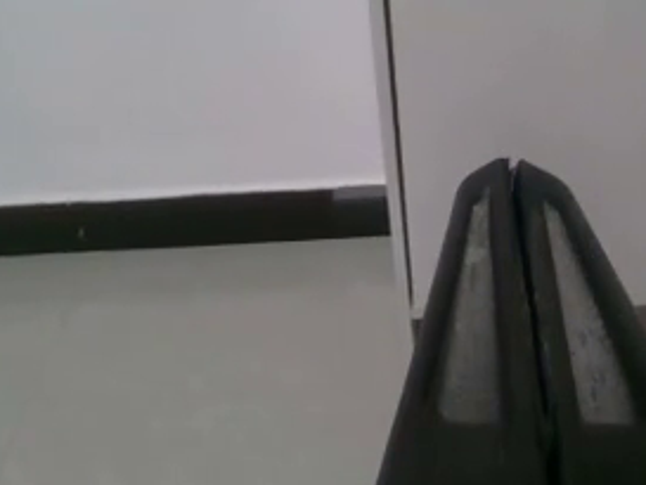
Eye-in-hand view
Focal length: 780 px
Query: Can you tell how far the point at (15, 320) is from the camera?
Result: 96.4 cm.
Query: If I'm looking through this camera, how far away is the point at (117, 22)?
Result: 85.2 cm.
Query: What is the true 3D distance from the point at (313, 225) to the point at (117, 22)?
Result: 32.3 cm.
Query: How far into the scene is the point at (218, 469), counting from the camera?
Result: 79.2 cm.
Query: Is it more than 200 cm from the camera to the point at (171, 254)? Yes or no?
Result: No.
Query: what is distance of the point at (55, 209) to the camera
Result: 99.3 cm.
